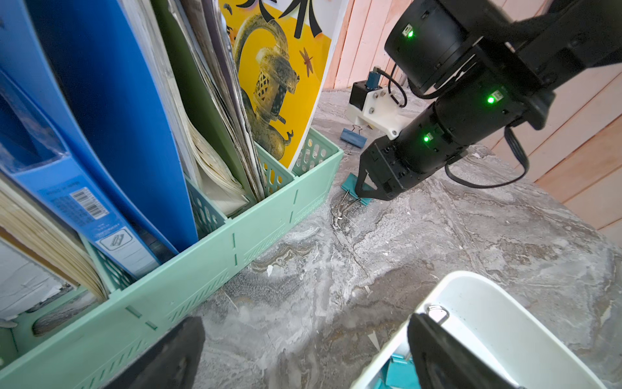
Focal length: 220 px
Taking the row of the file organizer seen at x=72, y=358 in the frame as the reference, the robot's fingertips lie above it.
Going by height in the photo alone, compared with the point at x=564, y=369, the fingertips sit higher.
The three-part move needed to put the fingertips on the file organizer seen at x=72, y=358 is 13.8 centimeters to the left, 4.9 centimeters down and 1.2 centimeters forward.
